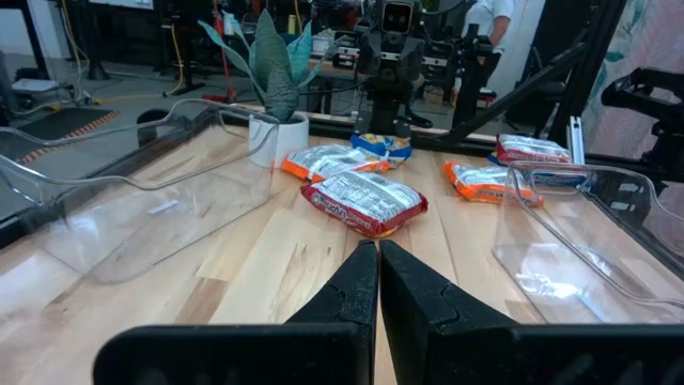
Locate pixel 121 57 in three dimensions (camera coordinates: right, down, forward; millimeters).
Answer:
(-2927, -1805, 4459)

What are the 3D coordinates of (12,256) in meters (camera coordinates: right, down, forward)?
(-0.328, 0.060, 0.337)

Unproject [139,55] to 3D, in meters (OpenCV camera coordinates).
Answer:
(-2.685, -1.830, 4.455)

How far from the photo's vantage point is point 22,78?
3.392 metres

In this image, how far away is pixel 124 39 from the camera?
4.355 meters

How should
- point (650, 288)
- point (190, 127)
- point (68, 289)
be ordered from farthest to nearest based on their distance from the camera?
point (190, 127)
point (650, 288)
point (68, 289)

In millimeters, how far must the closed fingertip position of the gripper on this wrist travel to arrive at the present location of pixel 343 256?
300

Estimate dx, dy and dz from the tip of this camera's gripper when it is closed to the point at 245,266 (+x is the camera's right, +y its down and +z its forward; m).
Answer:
(-0.116, 0.056, 0.256)

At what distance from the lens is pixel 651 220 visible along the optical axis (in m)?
0.540

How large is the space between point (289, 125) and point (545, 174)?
0.472m

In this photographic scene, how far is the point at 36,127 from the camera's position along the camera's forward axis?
278.9 centimetres

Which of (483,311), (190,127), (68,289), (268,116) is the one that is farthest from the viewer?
(190,127)

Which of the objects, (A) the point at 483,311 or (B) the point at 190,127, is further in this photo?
(B) the point at 190,127

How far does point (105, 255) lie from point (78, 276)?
0.091 feet

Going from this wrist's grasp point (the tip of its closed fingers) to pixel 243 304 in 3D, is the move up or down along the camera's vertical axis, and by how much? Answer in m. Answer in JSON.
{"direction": "down", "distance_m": 0.081}

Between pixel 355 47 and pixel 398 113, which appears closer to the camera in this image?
pixel 355 47

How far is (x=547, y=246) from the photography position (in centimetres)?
47.0

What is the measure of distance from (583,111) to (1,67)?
12.709 ft

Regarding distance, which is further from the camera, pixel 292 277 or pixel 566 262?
pixel 566 262

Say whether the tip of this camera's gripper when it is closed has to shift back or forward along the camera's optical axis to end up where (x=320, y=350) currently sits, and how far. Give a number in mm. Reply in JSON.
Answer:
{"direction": "back", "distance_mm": 74}

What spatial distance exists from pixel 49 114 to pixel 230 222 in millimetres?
3700

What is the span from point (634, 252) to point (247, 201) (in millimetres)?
545

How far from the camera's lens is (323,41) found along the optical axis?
8.156 feet

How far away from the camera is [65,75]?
3.734 meters

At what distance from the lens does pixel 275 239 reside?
0.420 m

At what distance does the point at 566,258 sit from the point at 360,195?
0.284 metres

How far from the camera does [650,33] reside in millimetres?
2581
